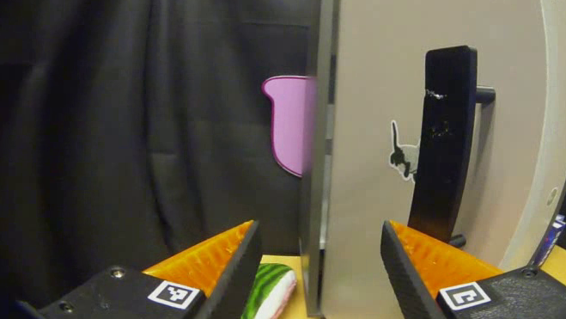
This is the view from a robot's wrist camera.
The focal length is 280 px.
the spot at pixel (364, 201) depth value:
25.7 centimeters
measured depth of the spot at pixel (104, 163):
49.5 centimeters
depth reading for the spot at pixel (195, 219):
72.7 centimeters
the spot at pixel (178, 142) z distance from camera:
64.9 centimeters
camera range to the spot at pixel (343, 88):
28.2 centimeters
